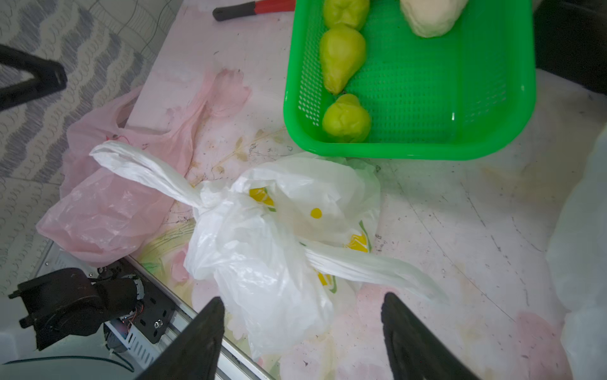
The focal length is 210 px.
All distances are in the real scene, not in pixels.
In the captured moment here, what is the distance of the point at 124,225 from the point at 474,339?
0.519 metres

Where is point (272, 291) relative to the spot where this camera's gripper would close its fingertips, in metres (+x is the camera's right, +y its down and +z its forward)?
(-0.022, 0.026, 0.071)

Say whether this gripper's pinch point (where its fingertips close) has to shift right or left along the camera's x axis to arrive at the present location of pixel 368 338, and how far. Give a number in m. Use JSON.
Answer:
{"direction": "right", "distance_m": 0.094}

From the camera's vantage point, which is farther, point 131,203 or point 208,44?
point 208,44

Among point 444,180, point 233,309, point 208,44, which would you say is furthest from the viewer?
point 208,44

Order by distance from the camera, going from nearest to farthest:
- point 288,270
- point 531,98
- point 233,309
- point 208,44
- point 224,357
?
point 288,270 < point 233,309 < point 531,98 < point 224,357 < point 208,44

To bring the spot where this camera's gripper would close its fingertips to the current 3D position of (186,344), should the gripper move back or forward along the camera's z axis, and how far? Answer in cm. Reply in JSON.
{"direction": "back", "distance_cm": 2.8}

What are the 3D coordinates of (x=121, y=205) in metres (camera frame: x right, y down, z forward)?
(-0.290, 0.029, 0.343)

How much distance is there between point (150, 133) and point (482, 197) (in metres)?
0.633

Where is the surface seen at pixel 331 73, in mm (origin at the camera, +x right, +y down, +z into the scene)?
(48, -164, 332)

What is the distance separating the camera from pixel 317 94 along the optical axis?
346 mm

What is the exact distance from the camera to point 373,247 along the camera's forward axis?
31.3 cm

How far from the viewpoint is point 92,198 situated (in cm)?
32.1

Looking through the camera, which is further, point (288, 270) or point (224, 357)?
point (224, 357)

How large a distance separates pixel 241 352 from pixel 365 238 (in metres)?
0.265

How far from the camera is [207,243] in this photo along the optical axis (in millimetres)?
173

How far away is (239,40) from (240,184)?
0.407 metres

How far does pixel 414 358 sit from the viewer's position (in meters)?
0.070

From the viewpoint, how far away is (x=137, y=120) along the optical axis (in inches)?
19.79

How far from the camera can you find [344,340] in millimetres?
301

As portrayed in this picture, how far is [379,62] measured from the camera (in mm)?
355

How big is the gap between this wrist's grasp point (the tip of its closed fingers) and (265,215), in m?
0.086

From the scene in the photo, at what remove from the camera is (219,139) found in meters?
0.426

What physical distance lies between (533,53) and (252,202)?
0.310 m

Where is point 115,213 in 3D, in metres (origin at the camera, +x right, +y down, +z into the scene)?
(-0.296, 0.042, 0.339)

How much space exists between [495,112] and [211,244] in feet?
1.047

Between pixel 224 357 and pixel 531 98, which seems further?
pixel 224 357
